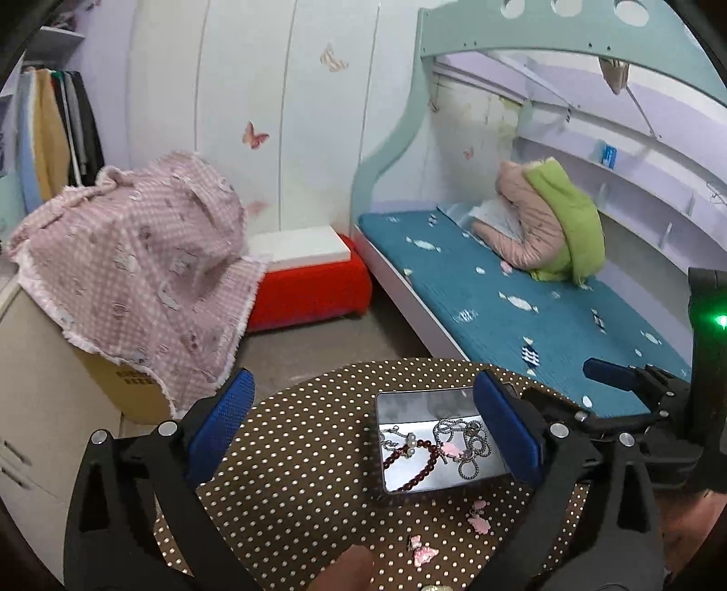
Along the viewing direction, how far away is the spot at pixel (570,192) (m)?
About 1.01 meters.

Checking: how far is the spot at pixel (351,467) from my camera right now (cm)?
Estimated at 23 centimeters.

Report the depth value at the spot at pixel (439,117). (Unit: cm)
Somewhere near 128 centimeters.

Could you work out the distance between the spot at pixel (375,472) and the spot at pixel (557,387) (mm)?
About 697 millimeters.

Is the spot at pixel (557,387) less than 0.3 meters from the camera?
no

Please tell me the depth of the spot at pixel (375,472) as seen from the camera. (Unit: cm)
Somewhere near 23 centimeters.

